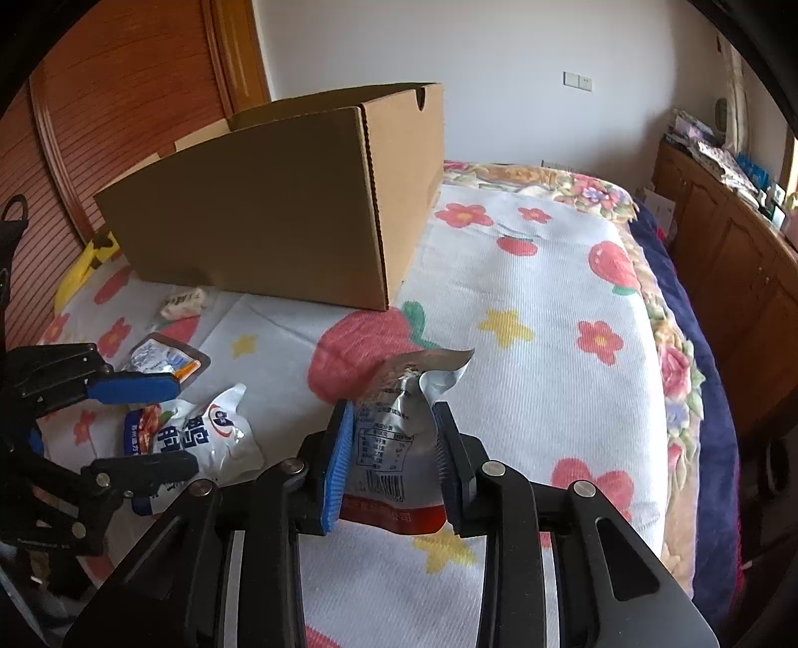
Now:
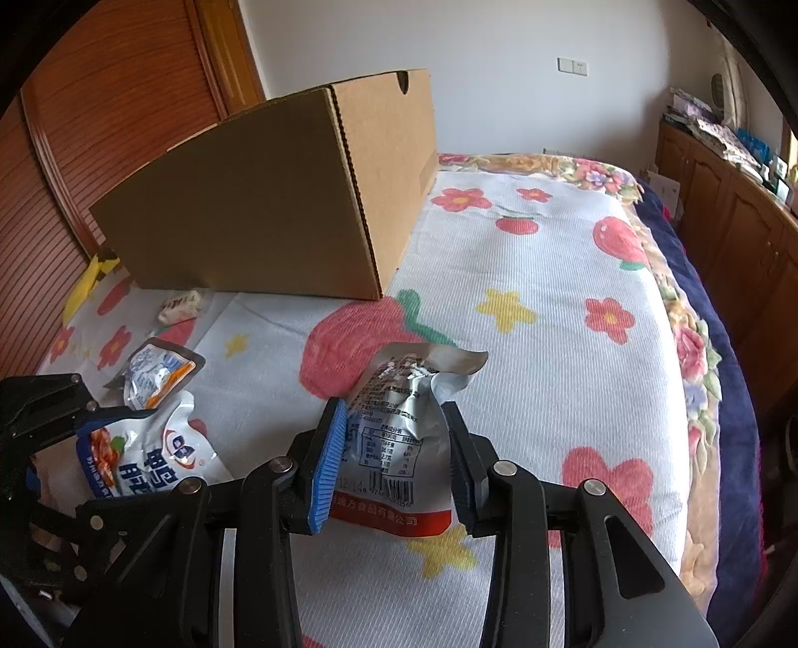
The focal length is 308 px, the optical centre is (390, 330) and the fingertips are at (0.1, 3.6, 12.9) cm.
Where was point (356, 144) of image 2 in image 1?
[379, 163]
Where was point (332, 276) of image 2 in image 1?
[342, 286]
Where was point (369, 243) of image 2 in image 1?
[382, 257]
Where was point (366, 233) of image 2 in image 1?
[380, 248]
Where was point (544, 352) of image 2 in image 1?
[539, 370]
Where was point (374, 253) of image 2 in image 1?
[385, 267]
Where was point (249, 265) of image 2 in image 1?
[258, 268]
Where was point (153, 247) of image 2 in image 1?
[159, 241]
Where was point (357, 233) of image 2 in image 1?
[372, 247]
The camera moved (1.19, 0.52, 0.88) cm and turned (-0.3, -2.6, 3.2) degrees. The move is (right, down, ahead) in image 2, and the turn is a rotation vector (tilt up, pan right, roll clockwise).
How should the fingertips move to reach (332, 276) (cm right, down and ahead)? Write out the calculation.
Match in image 1: (342, 286)
Lens distortion: small
With the camera's turn undone = (342, 286) rotated by (0.3, 2.6, -3.2) degrees = (354, 287)
Shift in x = 354 - 332 = 22 px
Pixels from centre = 354 - 390 = -36 px
Depth = (focal length * move right - pixels from centre * move ahead) / shift = (308 * 1.19 - (-36) * 0.88) / 22 = (366.52 - (-31.68)) / 22 = 398.2 / 22 = 18.1 cm
Right of the camera = (x - centre x) * depth / focal length = (332 - 390) * 18.1 / 308 = -3.4 cm
Down from the camera = (y - centre y) * depth / focal length = (276 - 330) * 18.1 / 308 = -3.2 cm
Offset = (right, down, depth) - fingertips = (-3.4, -3.2, 18.1) - (0.1, 3.6, 12.9) = (-3.5, -6.8, 5.2) cm
Would closing now pinch that exact spot? no
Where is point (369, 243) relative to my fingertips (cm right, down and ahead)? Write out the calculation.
Match in image 1: (382, 257)
Lens distortion: small
With the camera's turn undone = (382, 257) rotated by (0.3, 2.6, -3.2) degrees = (392, 255)
Shift in x = 392 - 369 = 23 px
Pixels from centre = 392 - 390 = 2 px
Depth = (focal length * move right - pixels from centre * move ahead) / shift = (308 * 1.19 - 2 * 0.88) / 23 = (366.52 - 1.76) / 23 = 364.76 / 23 = 15.9 cm
Right of the camera = (x - centre x) * depth / focal length = (369 - 390) * 15.9 / 308 = -1.1 cm
Down from the camera = (y - centre y) * depth / focal length = (243 - 330) * 15.9 / 308 = -4.5 cm
Offset = (right, down, depth) - fingertips = (-1.1, -4.5, 15.9) - (0.1, 3.6, 12.9) = (-1.2, -8.1, 3.0) cm
Would closing now pinch that exact spot? no
